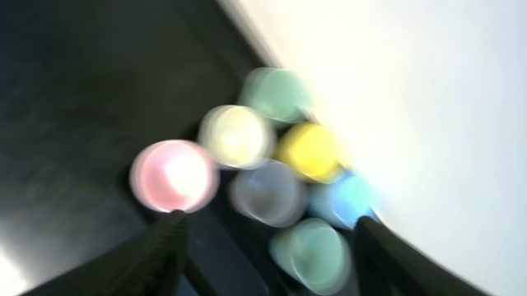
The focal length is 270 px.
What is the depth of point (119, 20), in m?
0.404
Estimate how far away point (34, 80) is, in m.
0.328
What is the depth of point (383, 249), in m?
0.077
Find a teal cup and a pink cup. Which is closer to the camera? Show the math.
Teal cup: at (311, 252), depth ≈ 34.5 cm
Pink cup: at (175, 174), depth ≈ 29.2 cm
Depths: 29.2 < 34.5
Answer: pink cup
